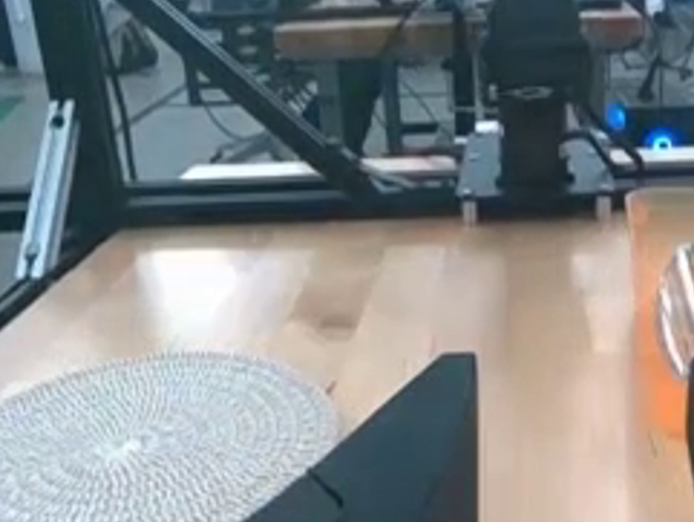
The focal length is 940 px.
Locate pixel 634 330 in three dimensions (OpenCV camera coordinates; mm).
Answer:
(168, 40, 525)

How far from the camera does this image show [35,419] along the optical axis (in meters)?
0.492

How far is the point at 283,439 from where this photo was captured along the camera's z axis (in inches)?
17.49

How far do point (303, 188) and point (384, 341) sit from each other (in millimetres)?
267

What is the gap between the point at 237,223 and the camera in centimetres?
77.0

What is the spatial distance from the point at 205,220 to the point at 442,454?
712 mm

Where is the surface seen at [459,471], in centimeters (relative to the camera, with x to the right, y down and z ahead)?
(1.0, 1.9, 8.4)

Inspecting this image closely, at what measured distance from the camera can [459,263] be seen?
64.8cm

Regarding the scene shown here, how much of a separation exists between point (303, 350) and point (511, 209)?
0.811 feet

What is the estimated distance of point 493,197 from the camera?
71.6 cm

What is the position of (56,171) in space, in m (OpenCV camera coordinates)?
(-0.212, -0.067, 0.745)

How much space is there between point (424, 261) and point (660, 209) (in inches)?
6.63

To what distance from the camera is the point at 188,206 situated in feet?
2.566

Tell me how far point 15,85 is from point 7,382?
4004 mm

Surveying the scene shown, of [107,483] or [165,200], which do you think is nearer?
[107,483]

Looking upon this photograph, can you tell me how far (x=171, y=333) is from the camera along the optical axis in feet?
1.921

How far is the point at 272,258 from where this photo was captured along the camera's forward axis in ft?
2.271

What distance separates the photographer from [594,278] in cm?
60.4
